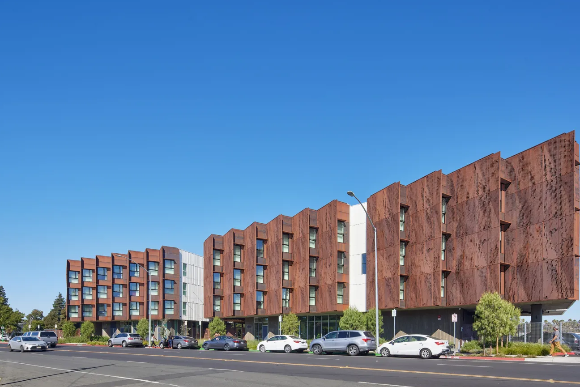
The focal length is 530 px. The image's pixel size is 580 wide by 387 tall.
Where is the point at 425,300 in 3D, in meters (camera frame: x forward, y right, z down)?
(42.76, 10.96, 8.64)

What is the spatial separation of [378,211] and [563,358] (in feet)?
74.8

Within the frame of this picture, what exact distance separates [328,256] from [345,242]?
2194 mm

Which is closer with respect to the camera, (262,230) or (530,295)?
(530,295)

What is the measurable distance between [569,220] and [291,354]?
20210 millimetres

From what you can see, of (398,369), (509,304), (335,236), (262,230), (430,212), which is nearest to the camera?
(398,369)

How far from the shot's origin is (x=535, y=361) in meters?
26.3

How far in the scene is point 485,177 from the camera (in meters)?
39.4

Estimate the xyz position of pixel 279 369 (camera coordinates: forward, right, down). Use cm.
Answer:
(2149, -44, 713)

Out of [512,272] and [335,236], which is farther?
[335,236]

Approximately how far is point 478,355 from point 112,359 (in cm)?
2200

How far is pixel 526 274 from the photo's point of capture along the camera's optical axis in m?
36.4

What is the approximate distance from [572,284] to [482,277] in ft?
22.0

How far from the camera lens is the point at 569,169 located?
34.2 m

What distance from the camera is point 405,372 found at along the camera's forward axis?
18.9 metres

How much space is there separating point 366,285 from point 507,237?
15.3 meters

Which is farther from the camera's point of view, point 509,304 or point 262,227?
point 262,227

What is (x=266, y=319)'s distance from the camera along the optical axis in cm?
6446

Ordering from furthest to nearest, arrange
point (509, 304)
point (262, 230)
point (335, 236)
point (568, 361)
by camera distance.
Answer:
point (262, 230), point (335, 236), point (509, 304), point (568, 361)

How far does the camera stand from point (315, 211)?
187ft

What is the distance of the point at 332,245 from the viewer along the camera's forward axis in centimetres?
5367

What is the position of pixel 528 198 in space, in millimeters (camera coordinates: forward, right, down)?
(36960, 16614, 383)

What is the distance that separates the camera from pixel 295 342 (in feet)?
128
